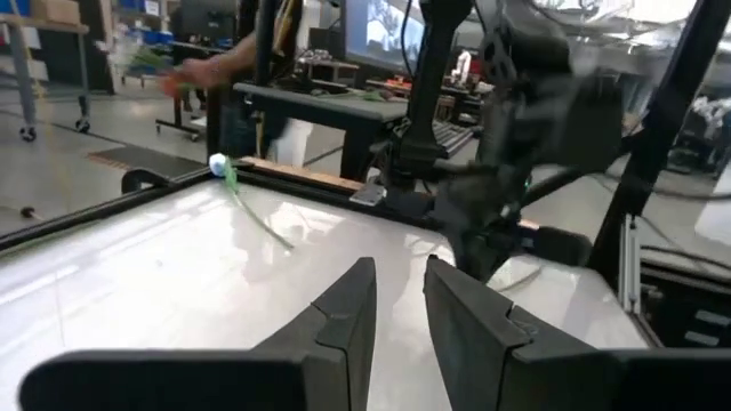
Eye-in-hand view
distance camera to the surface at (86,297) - 0.362 meters
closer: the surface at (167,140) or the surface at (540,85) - The surface at (540,85)
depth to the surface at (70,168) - 2.802 meters
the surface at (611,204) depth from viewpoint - 0.590 meters
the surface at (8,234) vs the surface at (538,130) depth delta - 0.124 meters
